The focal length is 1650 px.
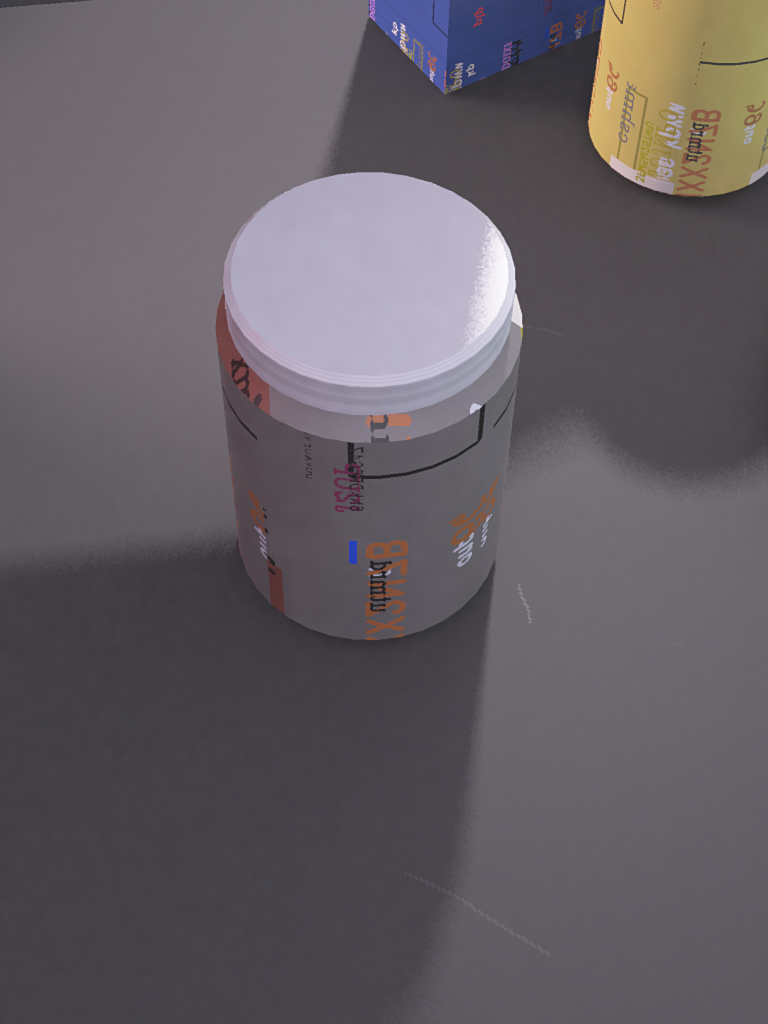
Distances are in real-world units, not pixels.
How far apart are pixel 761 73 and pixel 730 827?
258 mm

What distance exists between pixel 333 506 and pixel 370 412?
39 millimetres

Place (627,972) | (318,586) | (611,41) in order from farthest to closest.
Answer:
(611,41) > (318,586) > (627,972)

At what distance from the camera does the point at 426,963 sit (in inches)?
17.40

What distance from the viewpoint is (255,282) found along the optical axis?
418 mm

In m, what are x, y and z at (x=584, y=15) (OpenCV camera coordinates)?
(0.079, -0.197, 0.654)

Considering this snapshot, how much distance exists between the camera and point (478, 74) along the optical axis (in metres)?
0.644

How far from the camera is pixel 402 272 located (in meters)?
0.421

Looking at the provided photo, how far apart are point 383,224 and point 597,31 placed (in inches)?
10.90

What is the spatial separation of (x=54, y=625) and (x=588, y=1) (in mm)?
331

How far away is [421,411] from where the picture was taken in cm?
41.5

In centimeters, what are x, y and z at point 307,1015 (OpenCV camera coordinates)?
(-2.0, 13.2, 43.4)

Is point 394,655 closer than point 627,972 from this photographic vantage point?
No

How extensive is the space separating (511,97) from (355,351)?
272mm

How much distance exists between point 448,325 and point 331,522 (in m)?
0.067

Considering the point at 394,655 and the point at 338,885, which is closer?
the point at 338,885

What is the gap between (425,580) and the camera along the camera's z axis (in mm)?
472

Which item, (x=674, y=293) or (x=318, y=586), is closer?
(x=318, y=586)

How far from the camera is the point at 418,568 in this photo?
1.529 feet

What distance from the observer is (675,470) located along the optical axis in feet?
1.766

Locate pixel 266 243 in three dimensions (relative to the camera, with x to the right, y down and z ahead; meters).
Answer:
(-0.030, -0.069, 0.426)

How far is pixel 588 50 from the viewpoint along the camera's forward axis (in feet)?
2.161

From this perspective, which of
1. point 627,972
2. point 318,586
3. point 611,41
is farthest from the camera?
point 611,41
